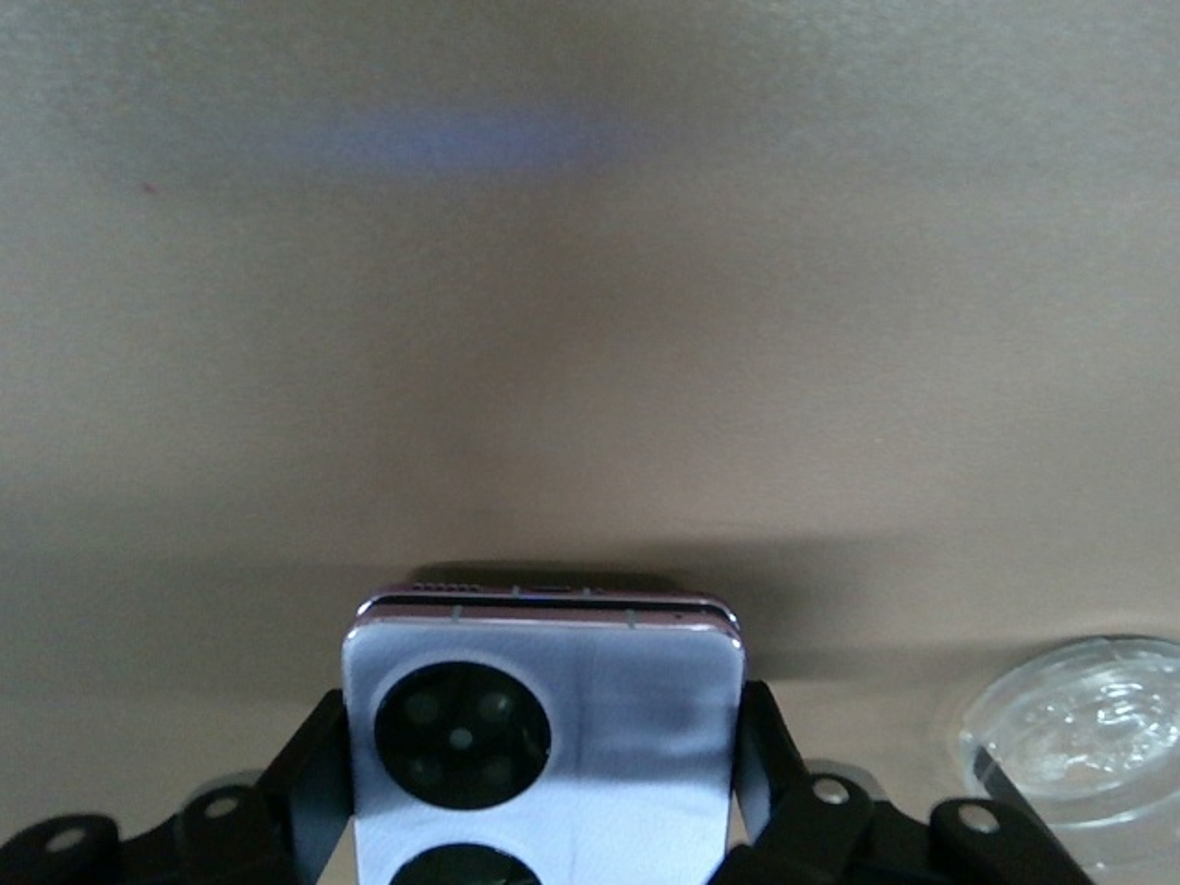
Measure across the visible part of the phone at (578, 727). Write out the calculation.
Actual size ≈ 7.3 cm
Edge pixels: (351, 727), (734, 727)
Size in pixels = 734 - 351 = 383 px
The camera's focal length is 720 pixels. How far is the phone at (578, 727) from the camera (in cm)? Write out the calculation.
Depth = focal length * actual size / size in pixels = 720 * 7.3 / 383 = 13.7 cm
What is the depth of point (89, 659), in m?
0.156
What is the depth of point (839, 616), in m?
0.149
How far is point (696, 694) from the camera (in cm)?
13.3
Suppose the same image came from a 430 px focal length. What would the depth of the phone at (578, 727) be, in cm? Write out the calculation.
Depth = focal length * actual size / size in pixels = 430 * 7.3 / 383 = 8.2 cm
